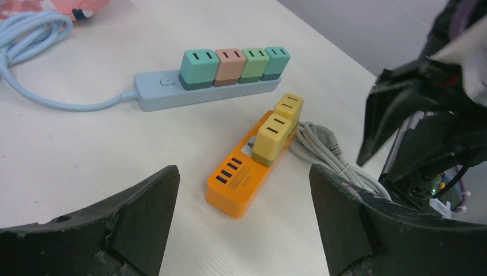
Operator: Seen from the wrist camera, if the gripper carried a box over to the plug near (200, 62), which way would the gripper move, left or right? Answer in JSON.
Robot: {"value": "left"}
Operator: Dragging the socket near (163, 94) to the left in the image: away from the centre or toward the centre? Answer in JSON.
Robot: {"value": "away from the centre"}
